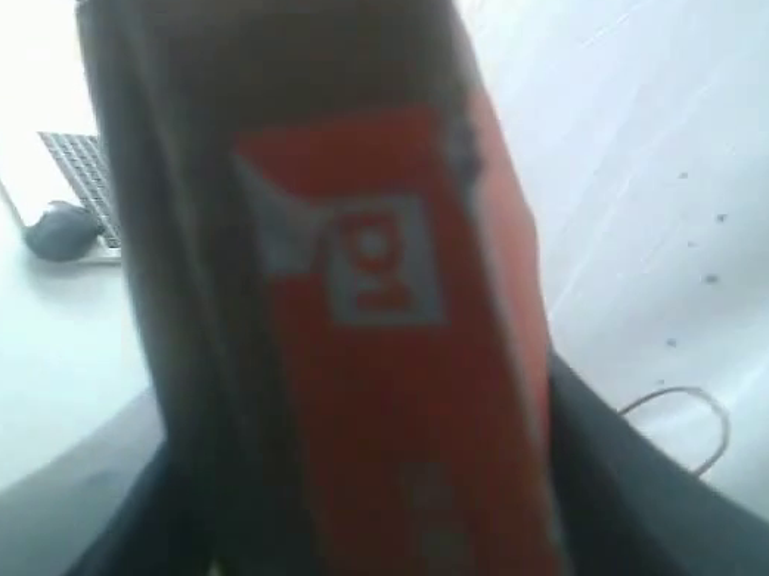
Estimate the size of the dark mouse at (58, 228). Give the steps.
Physical size ≈ 7.1 cm
Endpoints: (43, 215), (85, 254)
Apparent size = √((85 - 43)² + (254 - 215)²) = 57 px
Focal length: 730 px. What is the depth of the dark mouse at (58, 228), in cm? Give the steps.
Distance = focal length × physical size / apparent size = 730 × 7.1 / 57 = 90.9 cm
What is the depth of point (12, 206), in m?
0.914
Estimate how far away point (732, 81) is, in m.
0.712
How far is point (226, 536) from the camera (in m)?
0.081
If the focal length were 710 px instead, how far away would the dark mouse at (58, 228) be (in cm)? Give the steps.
Distance = focal length × physical size / apparent size = 710 × 7.1 / 57 = 88.4 cm
